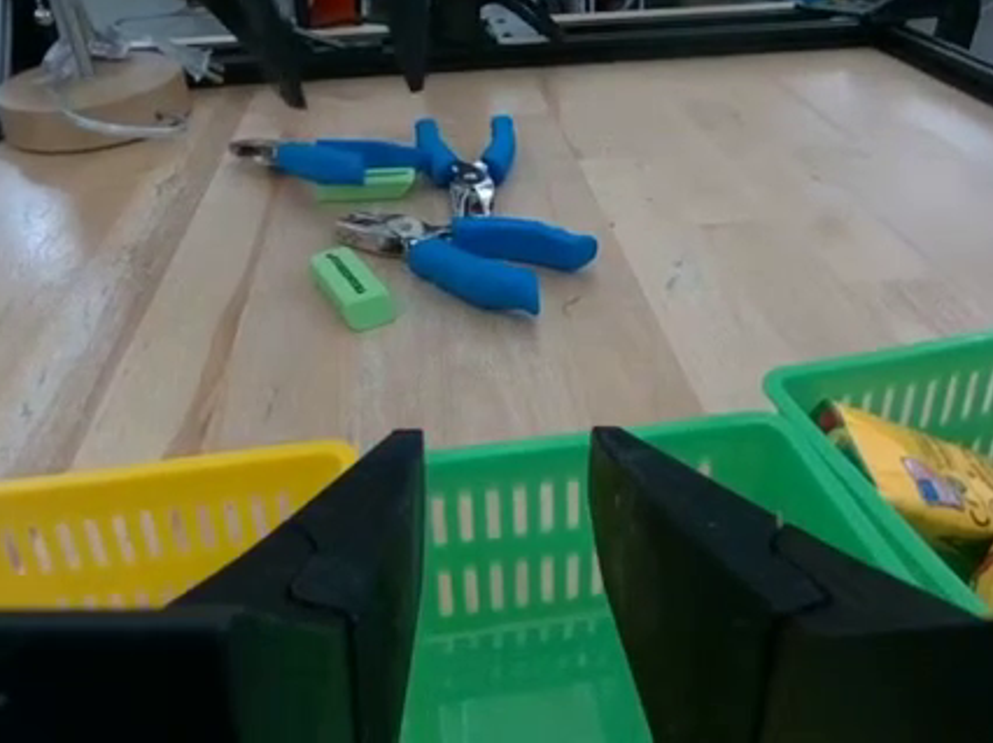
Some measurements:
Q: Would an arrow drawn from the gripper pointing toward the eraser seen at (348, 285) aim to the right or left?
A: left
Q: If the yellow bin seen at (85, 541) were pushed to the left in the image, would it end up nearer the photo's centre?
A: no
